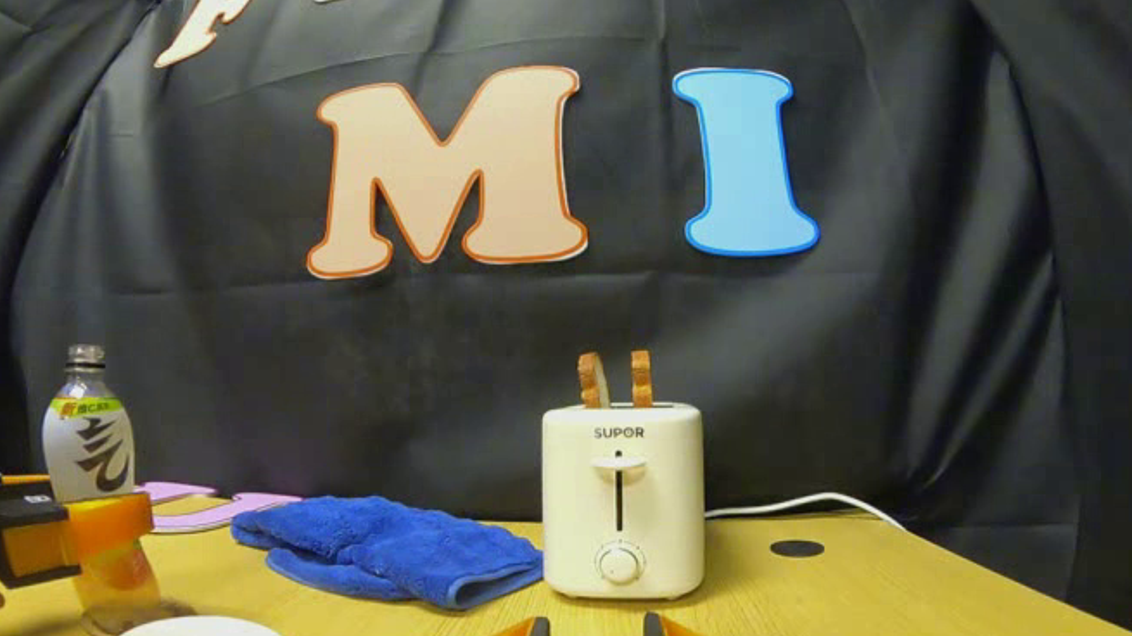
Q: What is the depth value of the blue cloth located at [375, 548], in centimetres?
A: The z-distance from the camera to the blue cloth located at [375, 548] is 45.6 centimetres.
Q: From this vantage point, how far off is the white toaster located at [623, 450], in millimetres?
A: The white toaster located at [623, 450] sits 402 millimetres from the camera.
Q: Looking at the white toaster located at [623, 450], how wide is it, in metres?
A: The real width of the white toaster located at [623, 450] is roughly 0.123 metres.
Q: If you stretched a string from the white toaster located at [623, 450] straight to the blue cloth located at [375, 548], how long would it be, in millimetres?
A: Straight-line distance, the white toaster located at [623, 450] to the blue cloth located at [375, 548]: 257 millimetres.
